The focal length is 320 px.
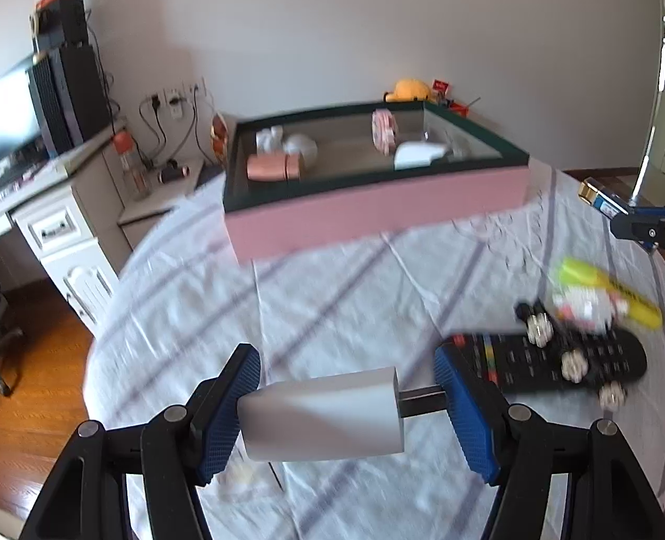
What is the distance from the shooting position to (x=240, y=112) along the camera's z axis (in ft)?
3.906

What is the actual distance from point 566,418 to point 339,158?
0.365 metres

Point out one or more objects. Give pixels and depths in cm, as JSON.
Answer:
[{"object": "yellow highlighter", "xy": [614, 289], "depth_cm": 16.9}, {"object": "black remote", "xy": [551, 357], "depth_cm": 15.0}, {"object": "white plug adapter", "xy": [320, 415], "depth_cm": 8.7}, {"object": "pink box", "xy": [378, 203], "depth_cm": 25.2}, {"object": "small block-built toy", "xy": [582, 310], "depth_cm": 15.6}]

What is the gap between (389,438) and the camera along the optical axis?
3.25 inches

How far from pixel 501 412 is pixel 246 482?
0.124m

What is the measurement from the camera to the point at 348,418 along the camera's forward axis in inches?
3.36

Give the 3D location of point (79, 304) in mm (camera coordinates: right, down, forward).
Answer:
(-944, 130, 928)

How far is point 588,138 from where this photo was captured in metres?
1.632

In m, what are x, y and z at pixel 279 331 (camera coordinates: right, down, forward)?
(-0.034, 0.039, 0.202)

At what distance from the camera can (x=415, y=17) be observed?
41.38 inches

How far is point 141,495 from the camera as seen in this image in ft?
0.395

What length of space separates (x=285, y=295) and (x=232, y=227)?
0.067 metres

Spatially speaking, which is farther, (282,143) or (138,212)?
(138,212)

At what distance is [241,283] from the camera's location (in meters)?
0.239

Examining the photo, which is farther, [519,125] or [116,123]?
[519,125]

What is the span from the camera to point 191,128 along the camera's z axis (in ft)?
3.800

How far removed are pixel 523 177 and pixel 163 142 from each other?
52.86 inches

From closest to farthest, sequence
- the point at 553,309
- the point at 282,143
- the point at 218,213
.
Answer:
the point at 553,309 → the point at 218,213 → the point at 282,143
